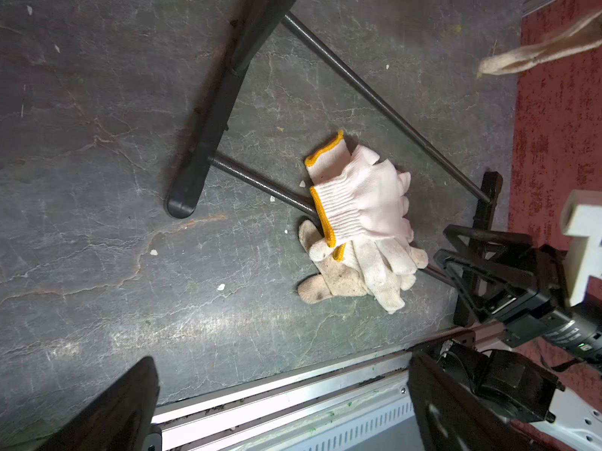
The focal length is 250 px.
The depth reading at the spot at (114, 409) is 68 mm.
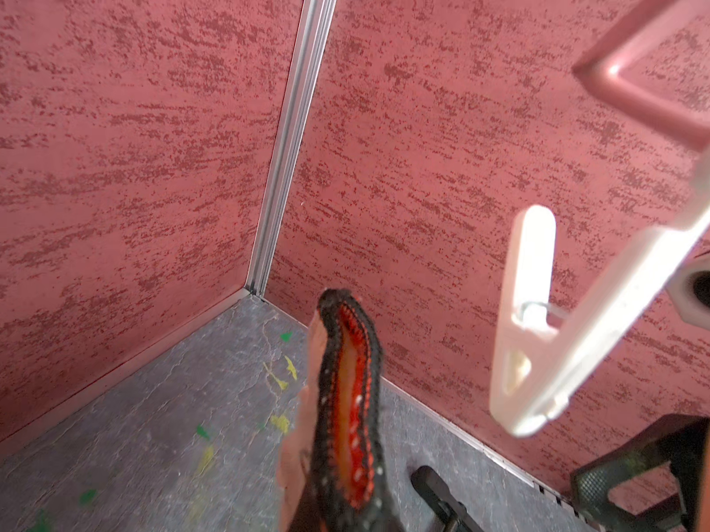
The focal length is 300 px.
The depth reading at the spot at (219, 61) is 339 mm.
